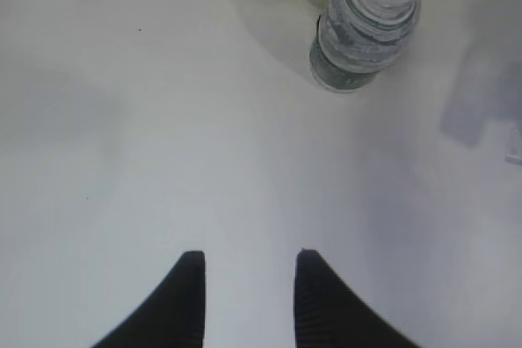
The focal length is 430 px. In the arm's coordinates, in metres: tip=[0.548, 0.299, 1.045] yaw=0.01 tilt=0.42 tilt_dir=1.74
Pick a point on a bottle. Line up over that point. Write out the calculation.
Bottle: pixel (368, 20)
Going straight down, the gripper lands at: (265, 221)
Error right in the picture ~ 0.059 m
Error up in the picture ~ 0.126 m
Picture right, in the arm's axes = (cos(yaw), sin(yaw)) = (cos(0.01), sin(0.01)) = (1.000, 0.010)
Picture up, in the arm's axes = (-sin(yaw), cos(yaw)) = (-0.010, 1.000)
Move = error right * picture right + error up * picture up = 0.059 * (1.000, 0.010) + 0.126 * (-0.010, 1.000) = (0.058, 0.127) m
New position = tip + move = (0.548, 0.299) + (0.058, 0.127) = (0.606, 0.426) m
Length of the move = sqrt(0.058**2 + 0.127**2) = 0.140 m
Lined up before the move (within 0.02 m)? 0.140 >= 0.02, so no
